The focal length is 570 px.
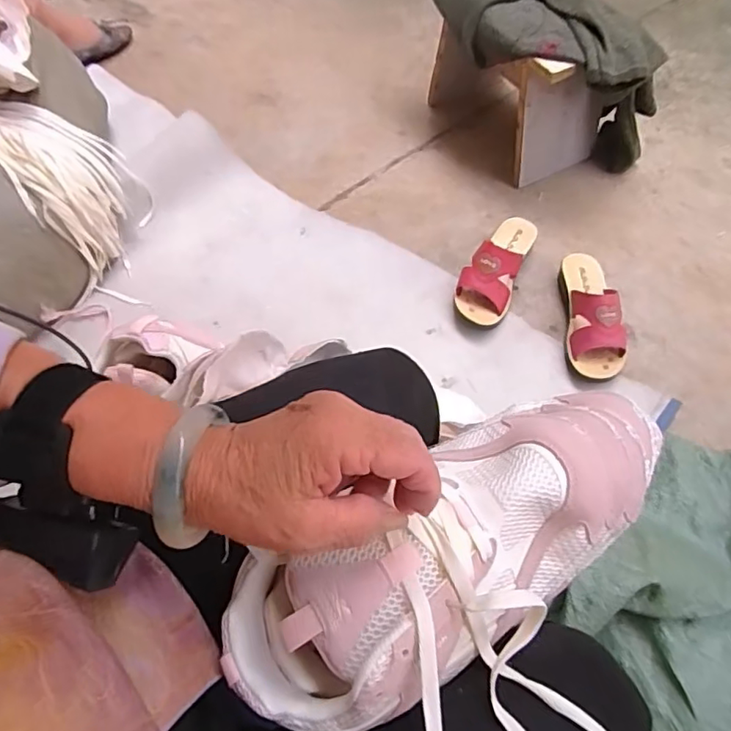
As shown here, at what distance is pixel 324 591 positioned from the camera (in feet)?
0.965

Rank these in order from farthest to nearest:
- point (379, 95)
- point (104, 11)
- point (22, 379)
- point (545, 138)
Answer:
point (104, 11), point (379, 95), point (545, 138), point (22, 379)

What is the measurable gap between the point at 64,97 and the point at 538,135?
85.1 cm

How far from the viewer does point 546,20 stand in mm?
913

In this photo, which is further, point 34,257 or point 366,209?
point 366,209

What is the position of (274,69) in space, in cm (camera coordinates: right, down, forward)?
(-19.9, -64.3, 129.8)

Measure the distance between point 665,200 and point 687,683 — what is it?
31.14 inches

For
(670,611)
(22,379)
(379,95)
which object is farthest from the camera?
(379,95)

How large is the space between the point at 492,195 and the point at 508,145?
11.3 centimetres

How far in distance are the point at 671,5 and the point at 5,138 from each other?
1398 mm

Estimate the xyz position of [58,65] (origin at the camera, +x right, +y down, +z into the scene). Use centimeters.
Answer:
(-55.5, -53.9, 108.1)

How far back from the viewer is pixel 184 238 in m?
1.013

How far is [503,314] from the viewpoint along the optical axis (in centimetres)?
88.8

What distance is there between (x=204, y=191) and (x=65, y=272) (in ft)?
0.940

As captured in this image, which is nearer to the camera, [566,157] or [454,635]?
[454,635]

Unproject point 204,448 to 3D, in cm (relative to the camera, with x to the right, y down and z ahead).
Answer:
(-6.9, 3.6, 24.5)

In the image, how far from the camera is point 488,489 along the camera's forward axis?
321 millimetres

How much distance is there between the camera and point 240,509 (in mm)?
233

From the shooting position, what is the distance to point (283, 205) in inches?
41.29

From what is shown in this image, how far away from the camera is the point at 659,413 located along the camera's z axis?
0.806m

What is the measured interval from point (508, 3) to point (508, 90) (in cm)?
24.4

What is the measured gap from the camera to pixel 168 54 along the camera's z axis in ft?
4.392
